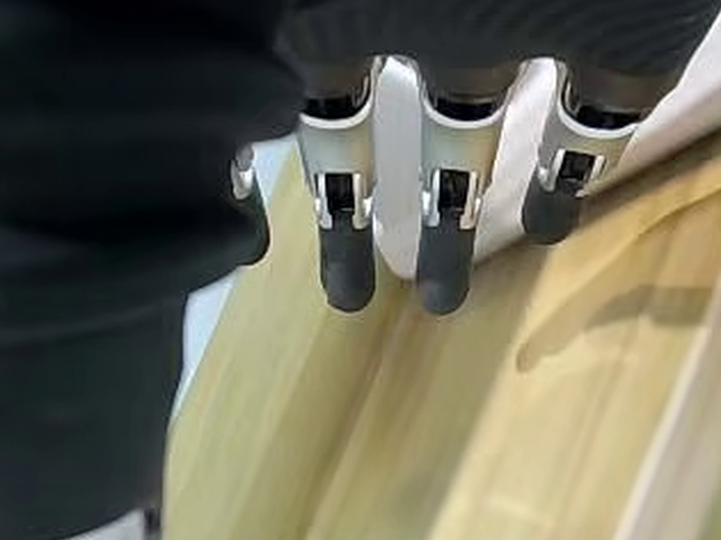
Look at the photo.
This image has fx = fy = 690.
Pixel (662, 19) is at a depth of 0.07 m.
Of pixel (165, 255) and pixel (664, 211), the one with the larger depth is pixel (664, 211).
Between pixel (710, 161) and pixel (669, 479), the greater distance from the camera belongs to pixel (710, 161).
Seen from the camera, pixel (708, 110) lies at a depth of 0.14 m.
